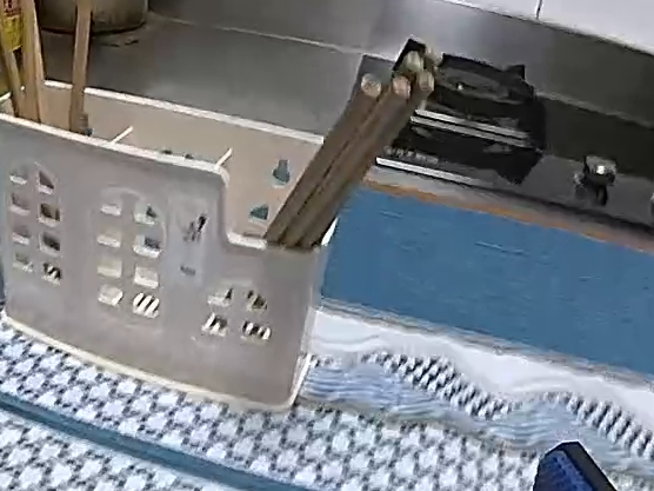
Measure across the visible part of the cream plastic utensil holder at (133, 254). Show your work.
True size ≈ 15.5 cm
Edges: (117, 367), (173, 106)
Size in the image = sqrt((173 - 117)^2 + (367 - 106)^2) = 267 px
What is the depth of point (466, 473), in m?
0.375
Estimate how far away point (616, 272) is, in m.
0.549
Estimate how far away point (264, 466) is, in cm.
37.0
